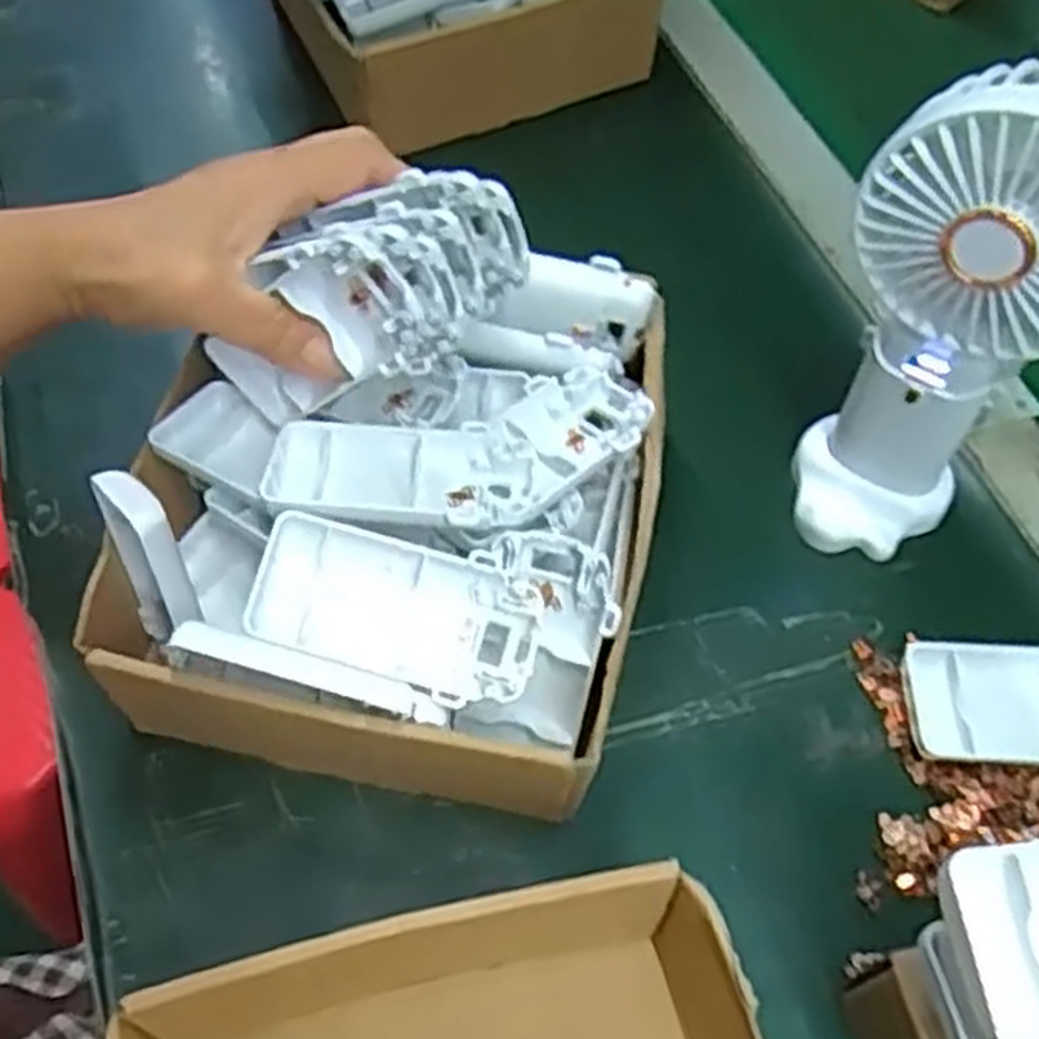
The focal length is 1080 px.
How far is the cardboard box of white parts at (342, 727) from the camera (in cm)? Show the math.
Endpoints: (94, 562), (648, 559)
Actual size ≈ 21.5 cm
Apparent size = √((648 - 94)² + (562 - 559)²) = 554 px
Distance from the camera = focal length · actual size / apparent size = 1080 · 21.5 / 554 = 41.9 cm
